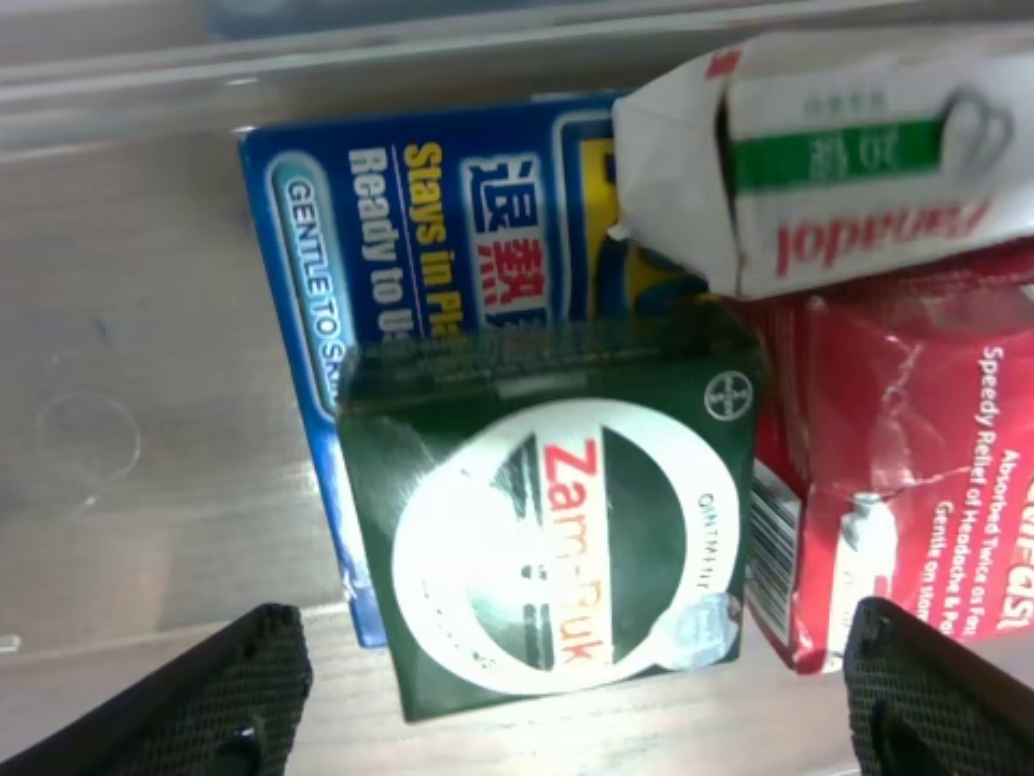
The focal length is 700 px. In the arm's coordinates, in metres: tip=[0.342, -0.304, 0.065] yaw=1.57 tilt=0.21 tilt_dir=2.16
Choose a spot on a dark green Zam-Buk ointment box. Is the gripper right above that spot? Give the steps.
Dark green Zam-Buk ointment box: at (550, 442)
Going straight down, the gripper lands at: (537, 576)
Offset right in the picture ≈ 0.002 m
Offset up in the picture ≈ 0.023 m
Picture right, in the arm's axes = (cos(yaw), sin(yaw)) = (cos(1.57), sin(1.57)) = (0.001, 1.000)
Picture up, in the arm's axes = (-sin(yaw), cos(yaw)) = (-1.000, 0.001)
Move = offset right × picture right + offset up × picture up = 0.002 × (0.001, 1.000) + 0.023 × (-1.000, 0.001) = (-0.023, 0.002) m
Target = tip + move = (0.342, -0.304) + (-0.023, 0.002) = (0.319, -0.302) m
Length of the move = √((-0.023)² + 0.002²) = 0.023 m
Lined up (within 0.02 m)? 0.023 ≥ 0.02, so no
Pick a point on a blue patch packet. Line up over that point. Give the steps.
Blue patch packet: at (436, 214)
Going straight down, the gripper lands at: (537, 576)
Offset right in the picture ≈ -0.013 m
Offset up in the picture ≈ 0.052 m
Picture right, in the arm's axes = (cos(yaw), sin(yaw)) = (cos(1.57), sin(1.57)) = (0.001, 1.000)
Picture up, in the arm's axes = (-sin(yaw), cos(yaw)) = (-1.000, 0.001)
Move = offset right × picture right + offset up × picture up = -0.013 × (0.001, 1.000) + 0.052 × (-1.000, 0.001) = (-0.052, -0.013) m
Target = tip + move = (0.342, -0.304) + (-0.052, -0.013) = (0.290, -0.317) m
Length of the move = √((-0.052)² + (-0.013)²) = 0.054 m
Already lined up (within 0.02 m)? 0.054 ≥ 0.02, so no
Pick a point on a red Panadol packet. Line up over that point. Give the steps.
Red Panadol packet: at (1000, 438)
Going straight down, the gripper lands at: (537, 576)
Offset right in the picture ≈ 0.066 m
Offset up in the picture ≈ 0.024 m
Picture right, in the arm's axes = (cos(yaw), sin(yaw)) = (cos(1.57), sin(1.57)) = (0.001, 1.000)
Picture up, in the arm's axes = (-sin(yaw), cos(yaw)) = (-1.000, 0.001)
Move = offset right × picture right + offset up × picture up = 0.066 × (0.001, 1.000) + 0.024 × (-1.000, 0.001) = (-0.024, 0.066) m
Target = tip + move = (0.342, -0.304) + (-0.024, 0.066) = (0.318, -0.238) m
Length of the move = √((-0.024)² + 0.066²) = 0.070 m
Already lined up (within 0.02 m)? 0.070 ≥ 0.02, so no
